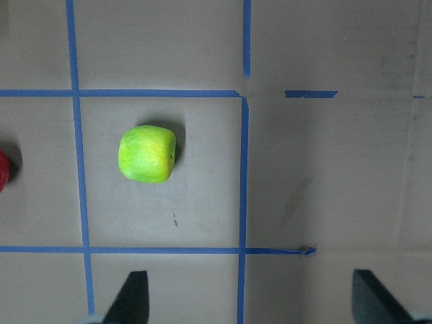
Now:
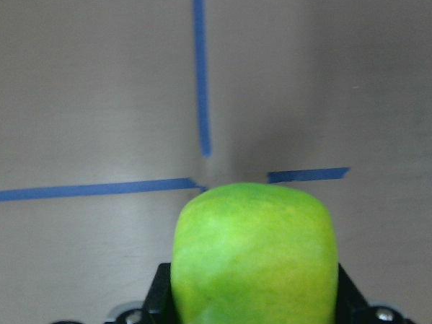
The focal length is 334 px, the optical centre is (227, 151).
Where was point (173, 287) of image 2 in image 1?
moved
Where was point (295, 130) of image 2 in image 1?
[305, 64]
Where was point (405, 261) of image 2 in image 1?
[367, 155]
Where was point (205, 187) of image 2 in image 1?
[244, 98]
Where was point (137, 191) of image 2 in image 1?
[201, 97]
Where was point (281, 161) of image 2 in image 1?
[294, 83]
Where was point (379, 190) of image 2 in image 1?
[355, 107]
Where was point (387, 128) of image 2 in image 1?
[364, 67]
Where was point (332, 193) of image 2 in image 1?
[325, 107]
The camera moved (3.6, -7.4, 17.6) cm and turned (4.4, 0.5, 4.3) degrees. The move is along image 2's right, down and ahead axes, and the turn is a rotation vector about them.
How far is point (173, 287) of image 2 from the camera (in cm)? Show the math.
Same point in image 1: it moved, so can't triangulate
Depth by eye ~ 14.3 cm
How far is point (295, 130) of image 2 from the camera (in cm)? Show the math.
Same point in image 1: (305, 64)
Lens distortion: small
Corrected for the turn = (305, 64) rotated by (-4.4, -0.5, -4.3) degrees = (295, 86)
Shift in y = 86 - 130 = -44 px
Pixels from centre = 86 - 151 = -65 px
Depth = (focal length * move down - pixels from centre * move ahead) / shift = (334 * (-7.4) - (-65) * 17.6) / (-44) = (-2471.6 - (-1144)) / (-44) = -1327.6 / (-44) = 30.2 cm
